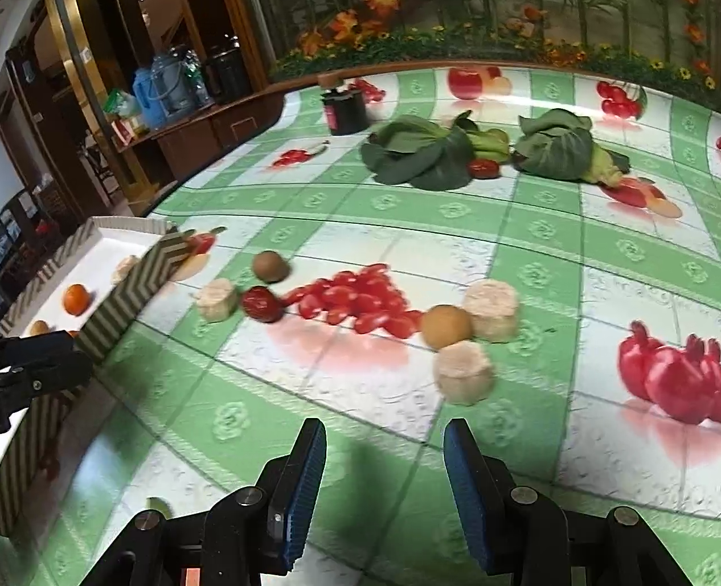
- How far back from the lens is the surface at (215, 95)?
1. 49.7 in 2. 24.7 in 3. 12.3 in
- 1
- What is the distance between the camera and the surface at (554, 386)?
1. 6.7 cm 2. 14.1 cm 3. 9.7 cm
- 2
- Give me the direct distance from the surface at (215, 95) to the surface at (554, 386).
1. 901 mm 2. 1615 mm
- 2
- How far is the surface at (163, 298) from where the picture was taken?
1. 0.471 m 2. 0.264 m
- 2
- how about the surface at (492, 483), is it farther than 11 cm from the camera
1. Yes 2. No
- 2
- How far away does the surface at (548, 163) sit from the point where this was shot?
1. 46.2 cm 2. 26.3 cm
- 2
